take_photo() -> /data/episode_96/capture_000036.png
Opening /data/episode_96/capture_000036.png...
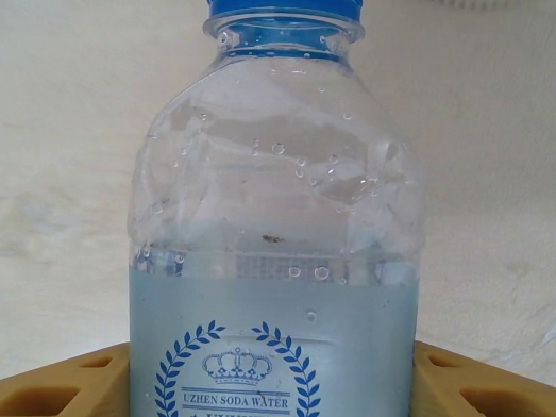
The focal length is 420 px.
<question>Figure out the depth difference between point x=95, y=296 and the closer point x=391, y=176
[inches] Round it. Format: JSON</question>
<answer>{"answer_in": 5}</answer>
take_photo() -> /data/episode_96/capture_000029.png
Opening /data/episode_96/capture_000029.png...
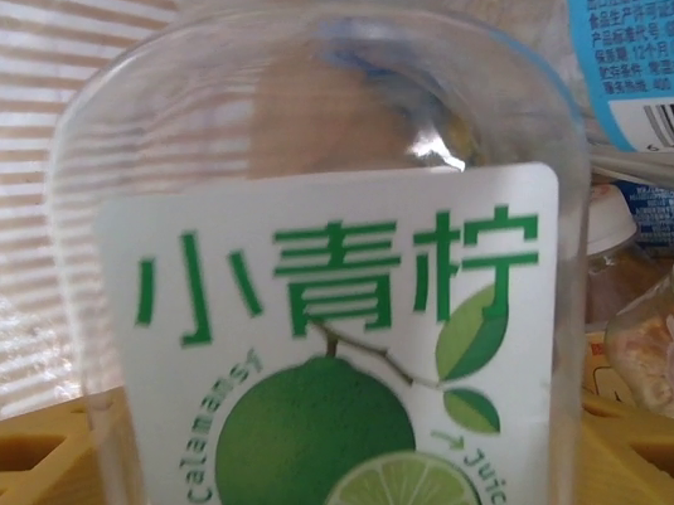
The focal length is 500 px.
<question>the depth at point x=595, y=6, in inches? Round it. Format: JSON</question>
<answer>{"answer_in": 2}</answer>
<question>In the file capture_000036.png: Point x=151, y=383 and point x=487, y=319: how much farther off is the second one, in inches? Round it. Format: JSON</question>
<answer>{"answer_in": 5}</answer>
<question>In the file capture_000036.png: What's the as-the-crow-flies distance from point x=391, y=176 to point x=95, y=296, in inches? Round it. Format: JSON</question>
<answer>{"answer_in": 7}</answer>
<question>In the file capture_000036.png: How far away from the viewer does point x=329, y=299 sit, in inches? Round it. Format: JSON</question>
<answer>{"answer_in": 3}</answer>
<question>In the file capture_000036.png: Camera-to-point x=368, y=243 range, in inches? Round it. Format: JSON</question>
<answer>{"answer_in": 3}</answer>
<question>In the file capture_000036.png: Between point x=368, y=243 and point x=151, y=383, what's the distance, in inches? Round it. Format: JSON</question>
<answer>{"answer_in": 2}</answer>
